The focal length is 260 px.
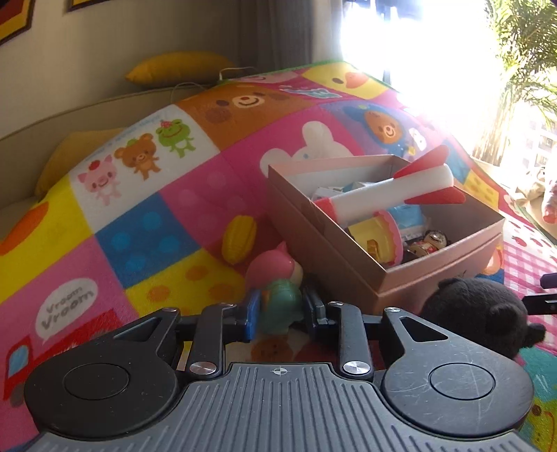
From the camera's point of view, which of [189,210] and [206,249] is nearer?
[206,249]

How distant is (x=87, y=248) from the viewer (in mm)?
238

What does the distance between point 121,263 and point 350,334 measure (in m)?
0.250

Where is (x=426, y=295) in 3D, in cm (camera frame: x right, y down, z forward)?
(10.9, 4.9, 16.5)

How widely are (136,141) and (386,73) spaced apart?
2761mm

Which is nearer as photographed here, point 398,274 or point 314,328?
point 314,328

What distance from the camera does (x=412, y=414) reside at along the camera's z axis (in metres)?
0.040

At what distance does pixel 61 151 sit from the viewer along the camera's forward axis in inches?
21.18

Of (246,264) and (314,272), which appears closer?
(314,272)

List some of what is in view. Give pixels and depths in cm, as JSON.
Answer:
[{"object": "soft play mat", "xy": [146, 222], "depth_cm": 27.5}]

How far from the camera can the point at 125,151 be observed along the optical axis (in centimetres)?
28.9

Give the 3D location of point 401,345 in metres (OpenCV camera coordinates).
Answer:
(0.038, 0.036, 0.068)

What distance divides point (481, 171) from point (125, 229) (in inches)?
29.50

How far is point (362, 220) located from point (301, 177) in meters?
0.098

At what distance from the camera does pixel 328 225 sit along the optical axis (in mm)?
184

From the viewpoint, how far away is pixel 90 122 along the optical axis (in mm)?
687

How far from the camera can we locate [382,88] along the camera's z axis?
0.569 m

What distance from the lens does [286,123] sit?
361 mm
